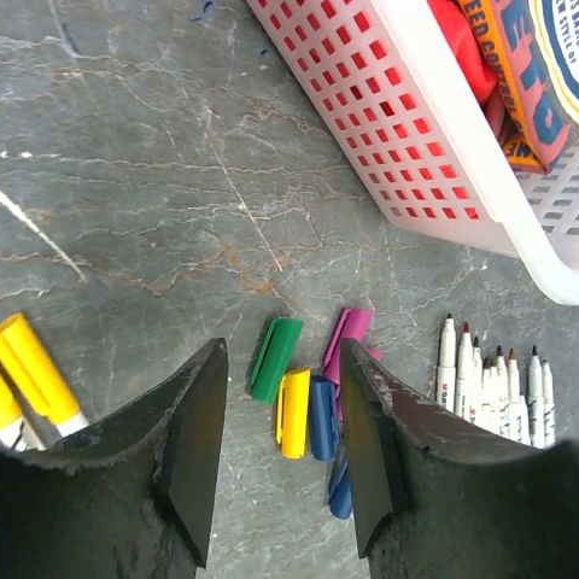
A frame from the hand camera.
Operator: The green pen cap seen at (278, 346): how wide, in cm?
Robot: 1.4 cm
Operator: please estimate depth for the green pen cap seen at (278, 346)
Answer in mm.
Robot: 217 mm
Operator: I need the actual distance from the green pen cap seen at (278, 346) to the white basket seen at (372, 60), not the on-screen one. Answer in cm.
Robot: 12.4 cm
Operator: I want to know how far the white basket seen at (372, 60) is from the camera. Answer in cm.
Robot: 16.9 cm
